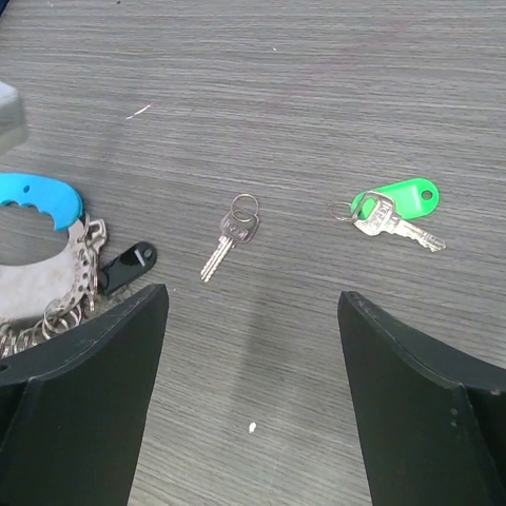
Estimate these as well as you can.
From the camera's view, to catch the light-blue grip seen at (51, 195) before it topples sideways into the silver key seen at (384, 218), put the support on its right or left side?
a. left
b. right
b
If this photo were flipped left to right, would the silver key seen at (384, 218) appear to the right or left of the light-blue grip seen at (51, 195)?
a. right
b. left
b
